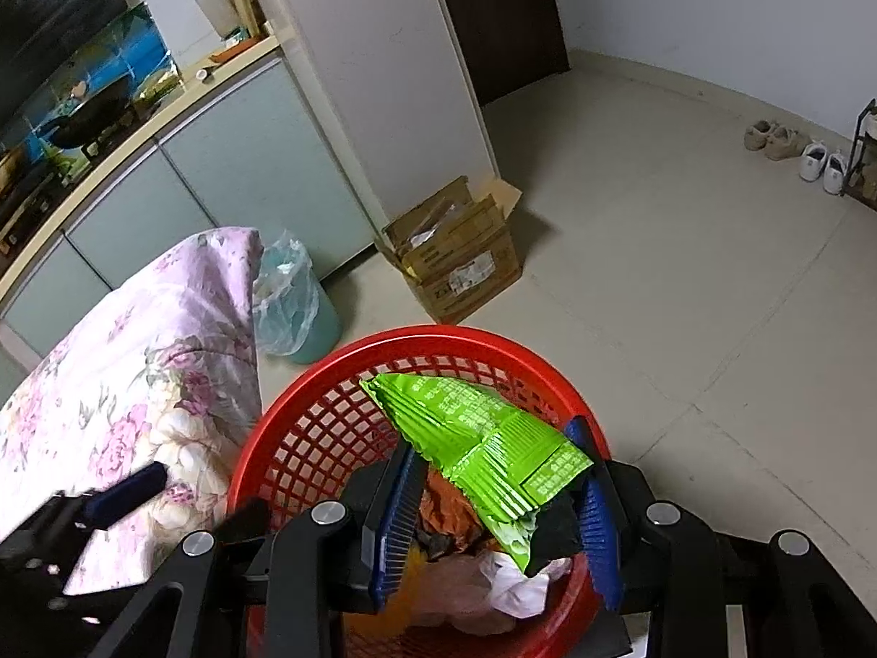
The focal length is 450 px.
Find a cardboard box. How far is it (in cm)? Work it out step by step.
Location: (454, 250)
Edges: (409, 284), (511, 210)
Span in pixels = sqrt((511 - 409)**2 + (284 - 210)**2) = 126 px
Real span ~ 29.6 cm
Depth = focal length * real span / span in pixels = 450 * 29.6 / 126 = 105.7 cm
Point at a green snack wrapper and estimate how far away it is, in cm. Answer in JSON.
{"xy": [510, 462], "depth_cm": 9.3}
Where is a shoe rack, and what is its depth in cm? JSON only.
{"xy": [860, 146], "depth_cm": 96.8}
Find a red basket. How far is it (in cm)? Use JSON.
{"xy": [321, 430], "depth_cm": 25.7}
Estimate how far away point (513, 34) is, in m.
1.78
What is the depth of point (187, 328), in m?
0.30
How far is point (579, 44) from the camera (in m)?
1.91
